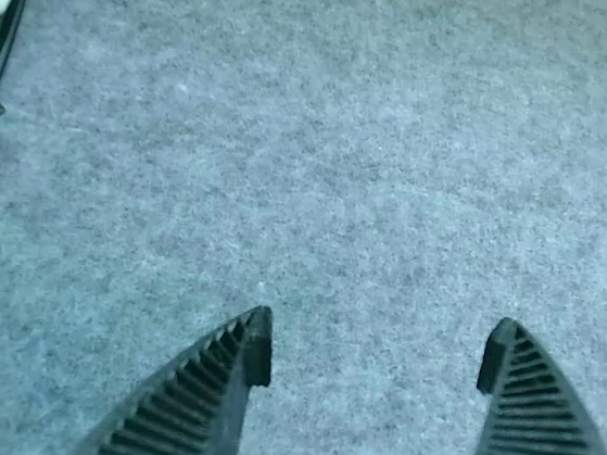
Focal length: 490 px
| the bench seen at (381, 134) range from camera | 20 centimeters |
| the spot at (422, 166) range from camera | 20 centimeters |
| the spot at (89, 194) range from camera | 16 centimeters |
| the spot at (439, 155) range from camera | 20 centimeters |
